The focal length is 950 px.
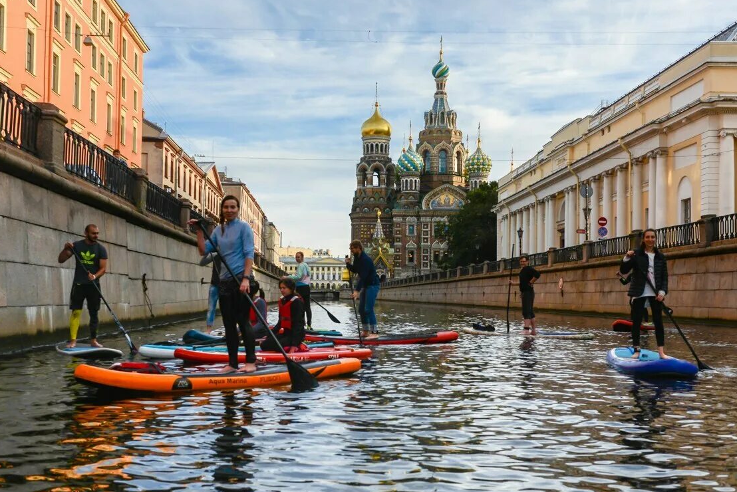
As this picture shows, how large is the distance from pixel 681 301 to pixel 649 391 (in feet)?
69.3

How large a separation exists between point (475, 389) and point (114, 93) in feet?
134

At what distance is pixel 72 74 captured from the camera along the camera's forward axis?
38.8m

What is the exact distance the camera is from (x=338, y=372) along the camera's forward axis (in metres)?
10.8

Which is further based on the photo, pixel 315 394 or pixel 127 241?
pixel 127 241

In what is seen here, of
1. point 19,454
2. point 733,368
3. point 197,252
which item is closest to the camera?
point 19,454

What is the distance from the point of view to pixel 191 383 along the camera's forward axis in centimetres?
918

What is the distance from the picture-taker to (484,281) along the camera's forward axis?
59864mm

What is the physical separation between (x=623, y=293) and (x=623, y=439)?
29048 millimetres

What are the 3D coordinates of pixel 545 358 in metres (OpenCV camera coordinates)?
(2.64, 1.68, 14.13)

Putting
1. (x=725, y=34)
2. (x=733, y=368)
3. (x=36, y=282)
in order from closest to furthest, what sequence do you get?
(x=733, y=368) → (x=36, y=282) → (x=725, y=34)

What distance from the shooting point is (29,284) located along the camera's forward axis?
1433 cm

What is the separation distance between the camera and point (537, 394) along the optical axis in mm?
9441

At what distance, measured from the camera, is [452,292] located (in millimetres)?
73696

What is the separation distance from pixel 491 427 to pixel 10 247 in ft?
29.0

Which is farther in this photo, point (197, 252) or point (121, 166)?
point (197, 252)

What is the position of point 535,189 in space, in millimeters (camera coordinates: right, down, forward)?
(12169, -4153, 68890)

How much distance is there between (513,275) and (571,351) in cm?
3198

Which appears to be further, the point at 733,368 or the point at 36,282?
the point at 36,282

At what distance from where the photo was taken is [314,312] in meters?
47.1

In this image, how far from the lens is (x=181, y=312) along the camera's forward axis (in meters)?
27.8

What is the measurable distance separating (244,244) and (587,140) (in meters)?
48.6

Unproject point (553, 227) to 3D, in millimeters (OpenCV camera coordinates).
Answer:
(12846, -1272, 65648)
